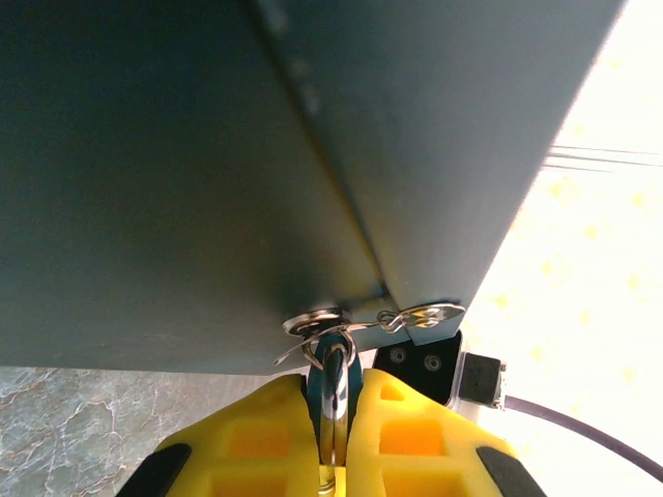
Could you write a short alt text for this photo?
Yellow gripper jaws meet shiny metal hardware at the edge of a dark grey panel.
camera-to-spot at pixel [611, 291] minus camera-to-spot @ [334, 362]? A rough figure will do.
0.56 m
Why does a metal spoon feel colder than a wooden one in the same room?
Metal conducts heat away from your hand faster than wood does.
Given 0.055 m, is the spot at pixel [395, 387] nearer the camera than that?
no
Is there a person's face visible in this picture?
No, there isn't.
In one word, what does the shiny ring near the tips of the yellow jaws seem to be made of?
Metal
